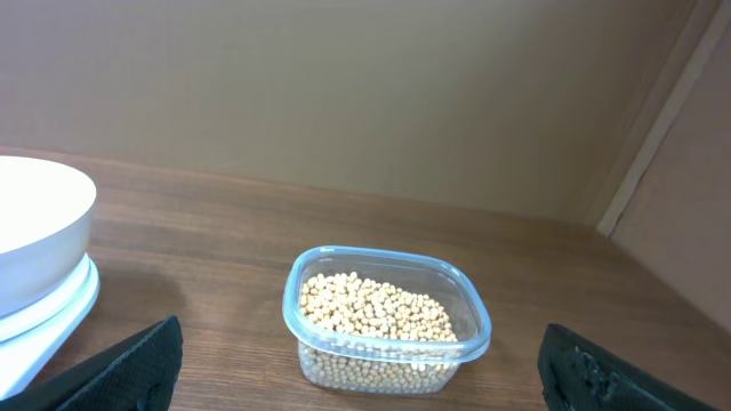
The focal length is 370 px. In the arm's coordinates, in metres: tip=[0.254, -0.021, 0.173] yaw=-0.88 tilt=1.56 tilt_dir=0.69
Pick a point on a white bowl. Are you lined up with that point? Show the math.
White bowl: pixel (47, 190)
Where the gripper would land if lowered straight down: below the image
Offset right in the image ≈ -0.266 m
Offset up in the image ≈ 0.223 m
Image right, in the arm's axes = (cos(yaw), sin(yaw)) = (cos(-0.88), sin(-0.88)) = (0.637, -0.771)
Image up, in the arm's axes = (-sin(yaw), cos(yaw)) = (0.771, 0.637)
Move = offset right · image right + offset up · image up = -0.266 · (0.637, -0.771) + 0.223 · (0.771, 0.637) = (0.002, 0.347) m
Goal = tip + move = (0.254, -0.021) + (0.002, 0.347) = (0.256, 0.326) m
Distance to move = √(0.002² + 0.347²) = 0.347 m
Lined up (within 0.02 m)? 0.347 ≥ 0.02, so no
